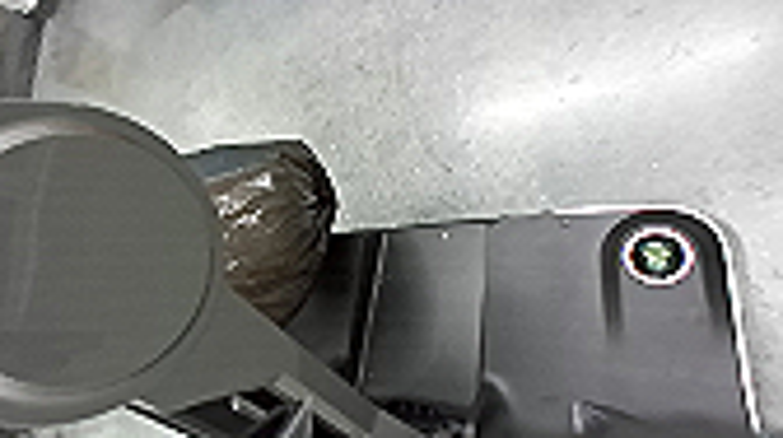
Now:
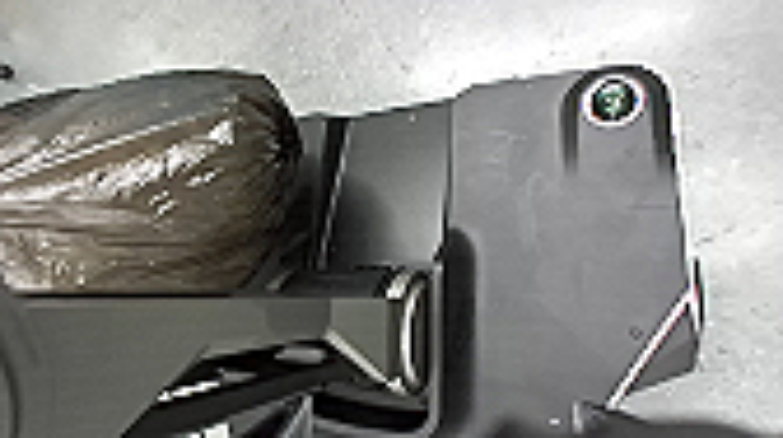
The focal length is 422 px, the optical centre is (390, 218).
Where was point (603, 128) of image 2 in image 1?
[647, 283]
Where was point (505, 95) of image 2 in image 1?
[539, 232]
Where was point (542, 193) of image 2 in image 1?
[583, 351]
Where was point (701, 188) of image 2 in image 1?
[775, 311]
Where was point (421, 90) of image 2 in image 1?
[461, 194]
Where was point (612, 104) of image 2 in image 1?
[657, 259]
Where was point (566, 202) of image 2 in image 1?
[610, 365]
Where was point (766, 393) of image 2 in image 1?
out of view
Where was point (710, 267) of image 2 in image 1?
out of view
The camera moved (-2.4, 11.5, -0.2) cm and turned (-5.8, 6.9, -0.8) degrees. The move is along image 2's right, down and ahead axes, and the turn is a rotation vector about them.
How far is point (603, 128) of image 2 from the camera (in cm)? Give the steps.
Match in image 1: (647, 283)
Lens distortion: small
With the camera's turn undone = (647, 283) rotated by (5.8, -6.9, 0.8) degrees = (579, 240)
Disparity in y = 240 - 128 = 112 px
Pixels from centre = 240 - 218 = 22 px
Depth = (focal length * move down - pixels from centre * move ahead) / disparity = (422 * 11.5 - 22 * (-0.2)) / 112 = (4853 - (-4.4)) / 112 = 4857.4 / 112 = 43.4 cm
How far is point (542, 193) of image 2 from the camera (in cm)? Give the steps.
Match in image 1: (583, 351)
Lens distortion: small
With the camera's turn undone = (583, 351) rotated by (5.8, -6.9, 0.8) degrees = (519, 303)
Disparity in y = 303 - 193 = 110 px
Pixels from centre = 303 - 218 = 85 px
Depth = (focal length * move down - pixels from centre * move ahead) / disparity = (422 * 11.5 - 85 * (-0.2)) / 110 = (4853 - (-17)) / 110 = 4870 / 110 = 44.3 cm
